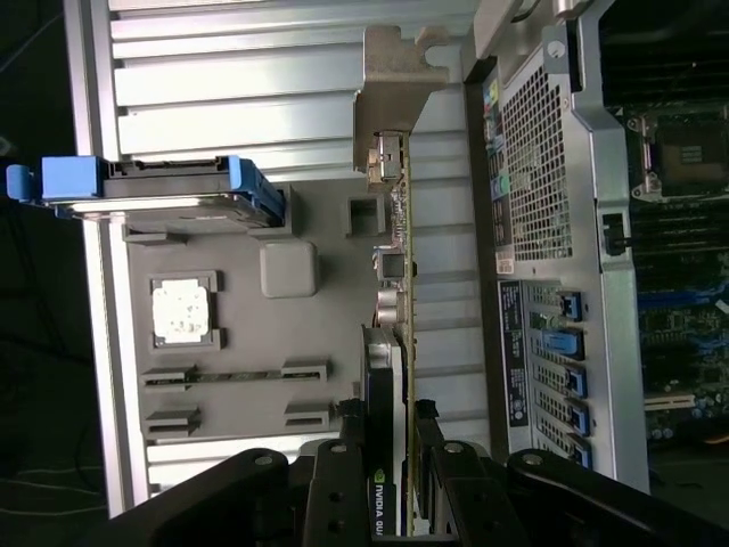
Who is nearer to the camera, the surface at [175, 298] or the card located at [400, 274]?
card located at [400, 274]
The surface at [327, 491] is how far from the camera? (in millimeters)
87
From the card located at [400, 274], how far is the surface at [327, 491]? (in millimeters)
85
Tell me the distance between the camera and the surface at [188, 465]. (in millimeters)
380
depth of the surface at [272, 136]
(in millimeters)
375
